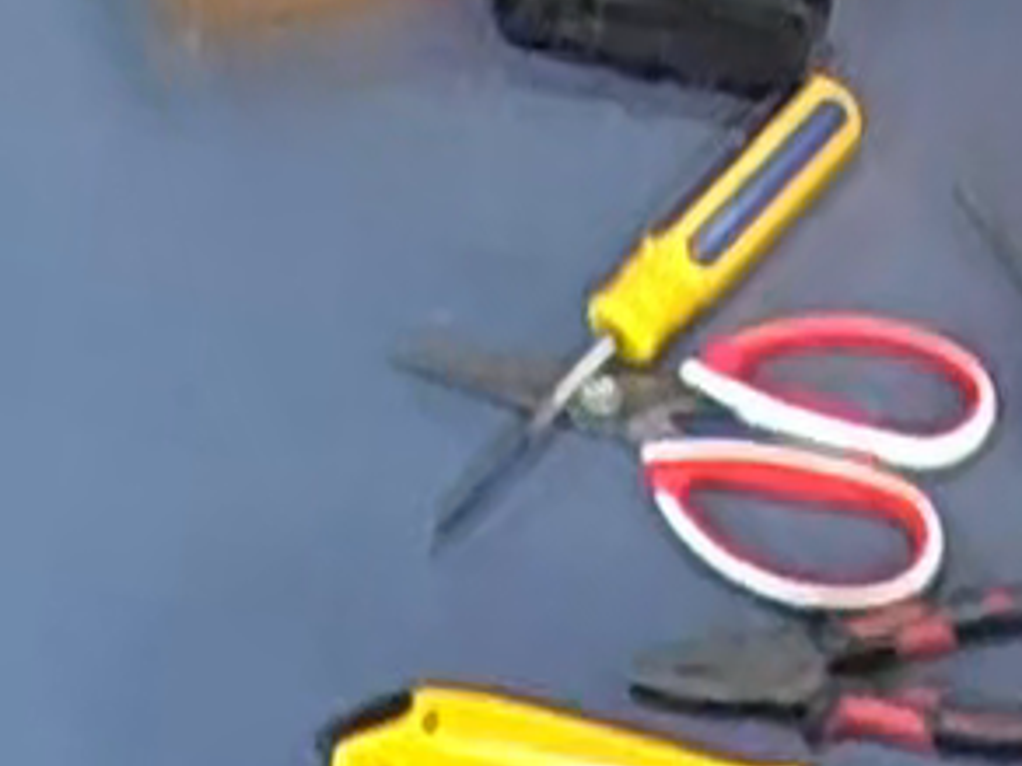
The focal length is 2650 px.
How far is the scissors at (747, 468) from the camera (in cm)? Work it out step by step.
Opposite edges: (399, 358), (997, 419)
Physical span parallel to the image plane ≈ 18.1 cm
Span in the image = √((997 − 399)² + (419 − 358)²) = 601 px
Distance = focal length × physical span / span in the image = 2650 × 18.1 / 601 = 79.8 cm
